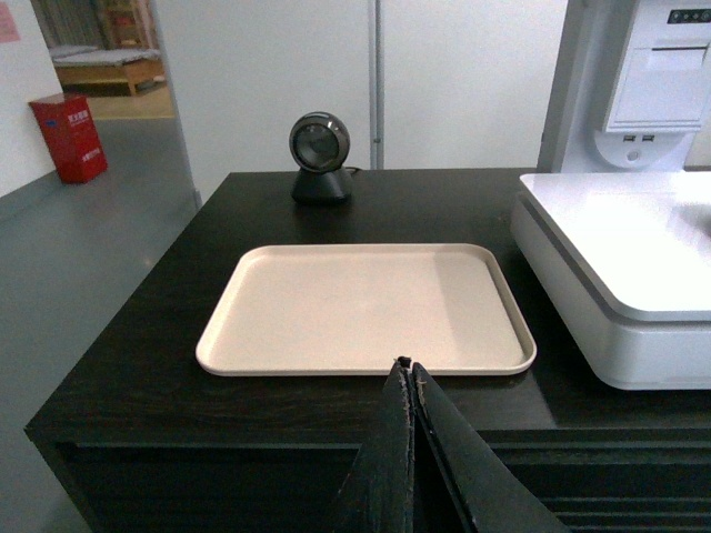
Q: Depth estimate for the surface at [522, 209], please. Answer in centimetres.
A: 51.7 centimeters
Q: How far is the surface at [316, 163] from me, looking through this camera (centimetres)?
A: 68.3 centimeters
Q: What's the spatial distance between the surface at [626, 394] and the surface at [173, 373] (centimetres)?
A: 38.1 centimeters
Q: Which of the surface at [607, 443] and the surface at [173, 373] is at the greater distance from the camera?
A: the surface at [173, 373]
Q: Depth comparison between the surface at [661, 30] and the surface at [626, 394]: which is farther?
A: the surface at [661, 30]
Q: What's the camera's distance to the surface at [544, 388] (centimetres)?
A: 36.3 centimeters
